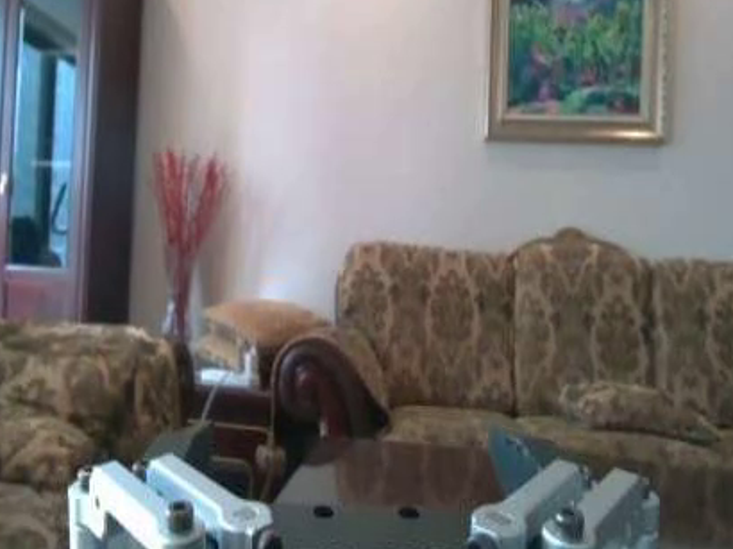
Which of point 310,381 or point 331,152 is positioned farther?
point 331,152

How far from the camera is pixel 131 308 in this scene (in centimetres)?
295.5

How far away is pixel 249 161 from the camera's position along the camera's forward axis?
292.2 cm

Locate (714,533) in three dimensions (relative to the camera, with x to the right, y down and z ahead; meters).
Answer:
(0.593, 0.333, 1.051)

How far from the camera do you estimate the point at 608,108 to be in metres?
2.77

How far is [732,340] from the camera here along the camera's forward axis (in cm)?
237.1

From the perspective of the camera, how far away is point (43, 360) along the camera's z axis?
1.41 m

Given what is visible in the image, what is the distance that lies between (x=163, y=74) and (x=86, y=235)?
0.80 meters

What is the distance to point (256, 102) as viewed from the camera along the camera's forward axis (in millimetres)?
2924

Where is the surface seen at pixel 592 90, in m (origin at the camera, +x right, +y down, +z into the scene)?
(1.051, -0.652, 2.779)

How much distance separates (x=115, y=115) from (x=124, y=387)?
5.543 feet

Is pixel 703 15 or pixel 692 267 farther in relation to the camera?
pixel 703 15

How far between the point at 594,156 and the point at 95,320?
2414 mm

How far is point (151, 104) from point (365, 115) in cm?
113.6

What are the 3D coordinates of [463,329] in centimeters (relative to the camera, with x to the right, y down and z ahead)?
(40.0, 17.0, 248.3)

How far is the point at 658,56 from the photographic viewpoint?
2.74 meters

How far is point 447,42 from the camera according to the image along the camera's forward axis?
285.0 cm

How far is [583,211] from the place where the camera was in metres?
2.78

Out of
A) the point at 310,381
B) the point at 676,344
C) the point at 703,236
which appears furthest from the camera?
the point at 703,236

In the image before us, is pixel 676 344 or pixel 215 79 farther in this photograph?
pixel 215 79

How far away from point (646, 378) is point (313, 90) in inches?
69.97

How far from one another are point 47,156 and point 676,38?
296.4 cm

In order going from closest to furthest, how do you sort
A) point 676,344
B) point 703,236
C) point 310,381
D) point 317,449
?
point 317,449, point 310,381, point 676,344, point 703,236
